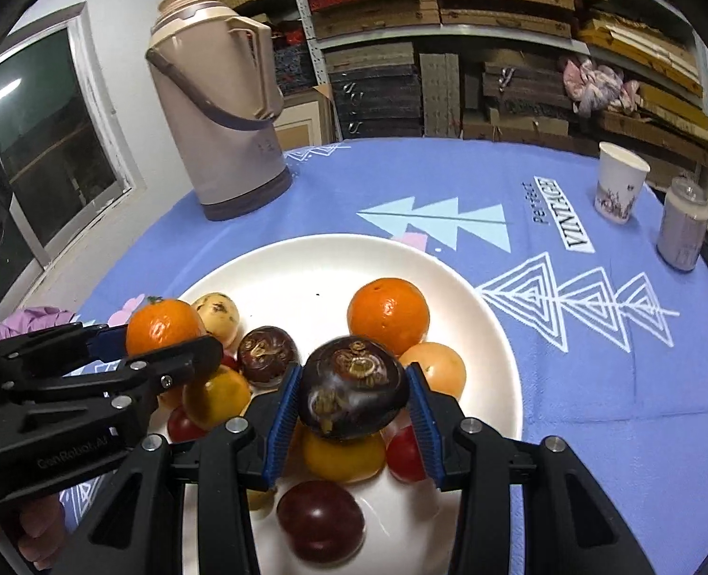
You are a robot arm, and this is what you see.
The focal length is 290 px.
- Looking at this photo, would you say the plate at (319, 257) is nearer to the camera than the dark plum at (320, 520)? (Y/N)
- N
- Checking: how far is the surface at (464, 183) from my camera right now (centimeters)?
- around 34.0 centimeters
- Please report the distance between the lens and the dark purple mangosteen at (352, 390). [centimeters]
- around 9.9 centimeters
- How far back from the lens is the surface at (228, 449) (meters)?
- around 0.063 meters
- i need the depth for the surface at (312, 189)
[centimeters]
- around 39.6 centimeters
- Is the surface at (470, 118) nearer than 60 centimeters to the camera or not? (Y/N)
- N
